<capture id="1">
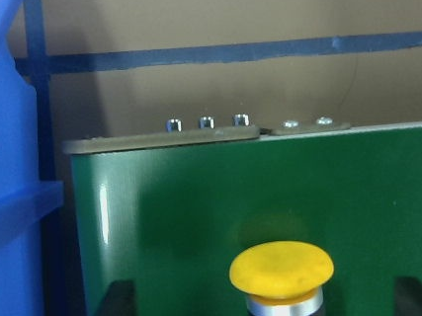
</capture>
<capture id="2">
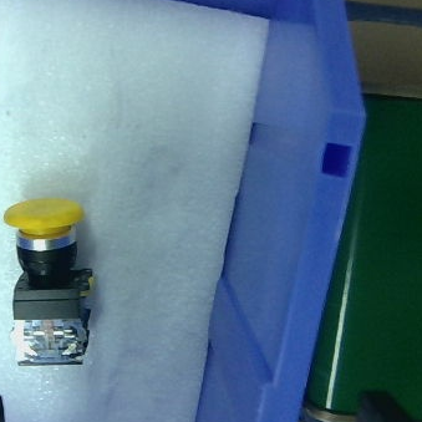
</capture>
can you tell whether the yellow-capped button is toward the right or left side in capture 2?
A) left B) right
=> A)
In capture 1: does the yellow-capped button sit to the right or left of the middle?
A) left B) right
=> B)
